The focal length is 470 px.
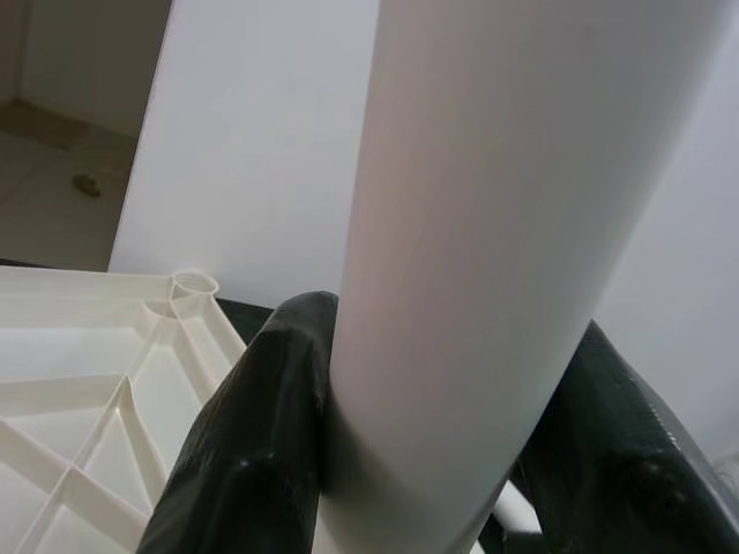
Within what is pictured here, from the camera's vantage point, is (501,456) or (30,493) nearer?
(501,456)

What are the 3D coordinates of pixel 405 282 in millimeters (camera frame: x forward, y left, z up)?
(54, -4, -1)

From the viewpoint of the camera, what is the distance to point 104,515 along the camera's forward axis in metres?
0.295

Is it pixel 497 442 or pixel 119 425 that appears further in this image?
pixel 119 425

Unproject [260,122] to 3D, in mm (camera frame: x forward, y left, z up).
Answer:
(493, 120, 160)

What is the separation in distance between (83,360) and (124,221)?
0.478ft

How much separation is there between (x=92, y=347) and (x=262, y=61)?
12.50 inches

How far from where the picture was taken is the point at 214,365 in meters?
0.459

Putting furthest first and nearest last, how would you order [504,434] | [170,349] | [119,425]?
[170,349] → [119,425] → [504,434]

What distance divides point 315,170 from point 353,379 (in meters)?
0.505

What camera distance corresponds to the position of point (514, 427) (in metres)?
0.060

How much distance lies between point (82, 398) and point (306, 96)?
14.03 inches

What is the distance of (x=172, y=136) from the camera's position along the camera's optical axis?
46.4cm

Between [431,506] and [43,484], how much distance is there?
33.4 centimetres

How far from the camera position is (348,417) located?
0.062 meters

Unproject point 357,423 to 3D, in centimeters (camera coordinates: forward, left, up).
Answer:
(6.1, 0.2, -1.9)

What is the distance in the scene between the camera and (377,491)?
64mm

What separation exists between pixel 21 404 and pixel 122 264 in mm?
177

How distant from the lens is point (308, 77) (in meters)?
0.495

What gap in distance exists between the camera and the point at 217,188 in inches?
19.74

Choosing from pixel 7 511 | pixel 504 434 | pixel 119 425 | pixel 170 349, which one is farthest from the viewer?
pixel 170 349

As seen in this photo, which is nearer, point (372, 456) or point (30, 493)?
point (372, 456)

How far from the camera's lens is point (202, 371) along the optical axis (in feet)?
1.449
